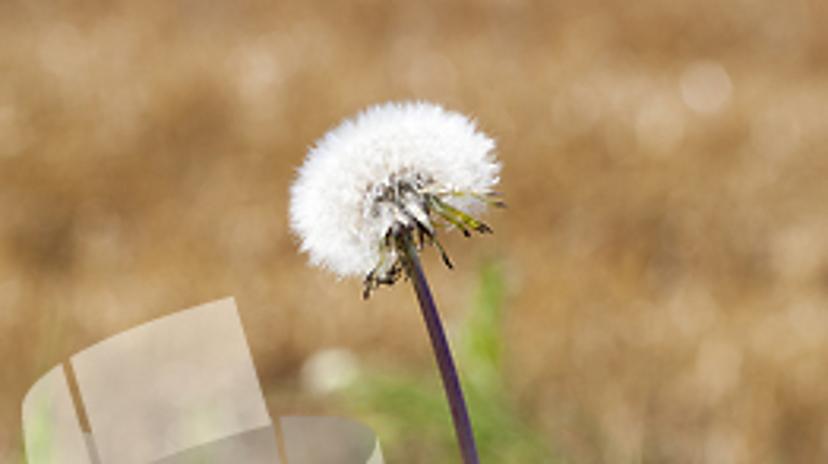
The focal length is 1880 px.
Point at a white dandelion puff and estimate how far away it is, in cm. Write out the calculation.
Pixel: (390, 187)
Edge pixels: (298, 238), (488, 137)
Apparent span = √((488 - 298)² + (238 - 137)²) = 215 px
Physical span ≈ 4.4 cm
Depth = focal length × physical span / apparent span = 1880 × 4.4 / 215 = 38.5 cm
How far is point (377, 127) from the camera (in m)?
0.389
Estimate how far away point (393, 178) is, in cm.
38.2
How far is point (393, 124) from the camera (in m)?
0.389
